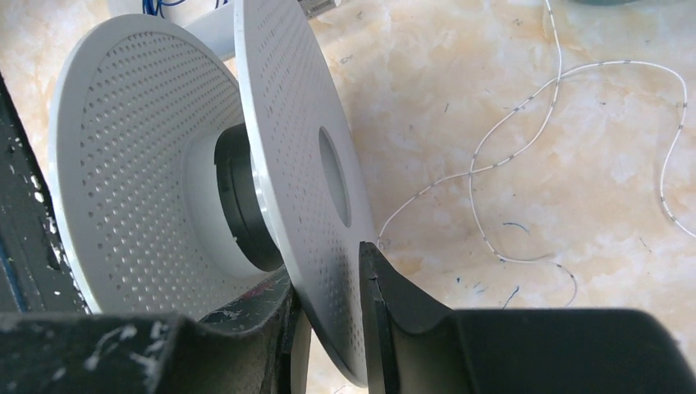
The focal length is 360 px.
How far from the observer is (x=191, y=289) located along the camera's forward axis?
0.458ft

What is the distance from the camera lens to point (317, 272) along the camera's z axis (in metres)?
0.11

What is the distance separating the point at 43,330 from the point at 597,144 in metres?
0.31

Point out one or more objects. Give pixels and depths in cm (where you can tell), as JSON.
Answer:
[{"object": "white perforated spool", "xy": [148, 164], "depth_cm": 13.4}, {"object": "whitish cable", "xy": [509, 157]}]

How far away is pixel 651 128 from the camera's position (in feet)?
0.82

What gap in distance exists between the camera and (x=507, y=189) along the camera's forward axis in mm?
266

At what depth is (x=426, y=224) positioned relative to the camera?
27.6 cm

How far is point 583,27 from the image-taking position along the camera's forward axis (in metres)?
0.26

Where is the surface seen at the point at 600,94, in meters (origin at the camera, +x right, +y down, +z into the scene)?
(0.184, -0.076, 0.256)

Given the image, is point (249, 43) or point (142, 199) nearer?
point (249, 43)

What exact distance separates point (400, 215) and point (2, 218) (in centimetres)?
38.9

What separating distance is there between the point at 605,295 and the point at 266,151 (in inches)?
10.69

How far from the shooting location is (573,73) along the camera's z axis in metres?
0.26

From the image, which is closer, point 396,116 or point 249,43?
point 249,43

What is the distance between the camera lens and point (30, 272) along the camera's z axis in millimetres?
339

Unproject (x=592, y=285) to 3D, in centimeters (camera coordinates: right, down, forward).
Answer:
(17.5, 6.2, 25.2)

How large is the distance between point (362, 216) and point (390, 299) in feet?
0.45

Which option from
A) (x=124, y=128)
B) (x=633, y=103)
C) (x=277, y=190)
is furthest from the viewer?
(x=633, y=103)
